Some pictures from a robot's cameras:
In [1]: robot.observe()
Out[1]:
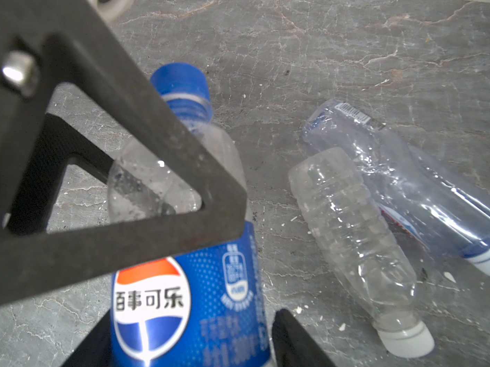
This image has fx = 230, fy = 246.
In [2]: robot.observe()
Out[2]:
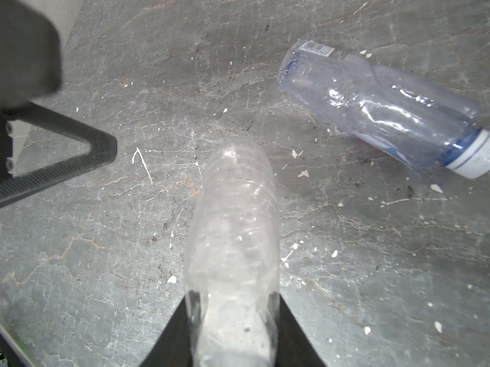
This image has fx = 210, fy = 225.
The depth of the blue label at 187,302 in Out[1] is 6.5 cm.
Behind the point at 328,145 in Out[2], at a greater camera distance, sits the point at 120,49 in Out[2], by 15.8 cm.
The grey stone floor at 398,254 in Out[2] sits 19.0 cm from the camera.
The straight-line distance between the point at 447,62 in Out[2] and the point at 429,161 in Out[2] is 11.4 cm.
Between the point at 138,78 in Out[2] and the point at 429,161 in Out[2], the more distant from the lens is the point at 138,78 in Out[2].
